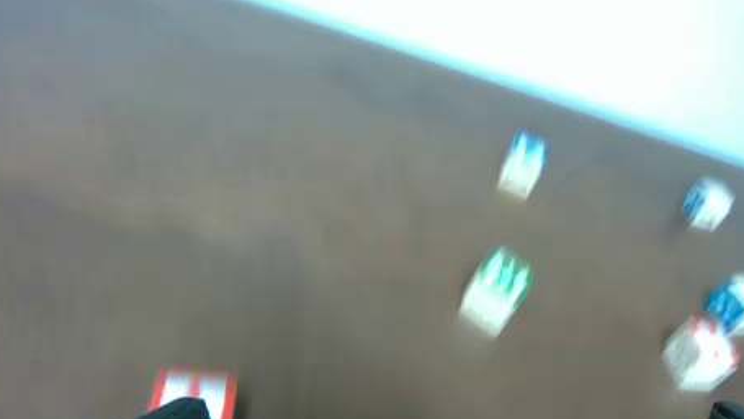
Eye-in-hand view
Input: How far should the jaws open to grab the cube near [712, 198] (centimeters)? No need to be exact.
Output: 5 cm
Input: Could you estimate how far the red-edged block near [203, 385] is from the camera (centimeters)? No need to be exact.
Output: 21 cm
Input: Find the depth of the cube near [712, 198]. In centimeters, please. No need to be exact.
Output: 52 cm
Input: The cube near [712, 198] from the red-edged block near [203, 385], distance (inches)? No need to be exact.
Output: 19 in
